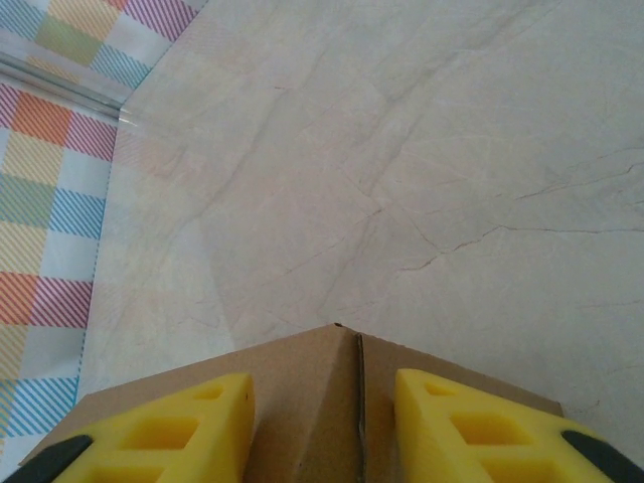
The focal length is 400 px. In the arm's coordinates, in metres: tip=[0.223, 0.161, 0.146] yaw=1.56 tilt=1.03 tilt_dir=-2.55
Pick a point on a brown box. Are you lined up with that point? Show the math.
Brown box: pixel (323, 379)
Going straight down, the gripper lands at: (323, 391)
Offset right in the picture ≈ 0.003 m
Offset up in the picture ≈ 0.003 m
Picture right, in the arm's axes = (cos(yaw), sin(yaw)) = (cos(1.56), sin(1.56)) = (0.011, 1.000)
Picture up, in the arm's axes = (-sin(yaw), cos(yaw)) = (-1.000, 0.011)
Move = offset right × picture right + offset up × picture up = 0.003 × (0.011, 1.000) + 0.003 × (-1.000, 0.011) = (-0.003, 0.003) m
New position = tip + move = (0.223, 0.161) + (-0.003, 0.003) = (0.220, 0.164) m
Length of the move = √((-0.003)² + 0.003²) = 0.004 m
Lined up (within 0.02 m)? 0.004 < 0.02, so yes
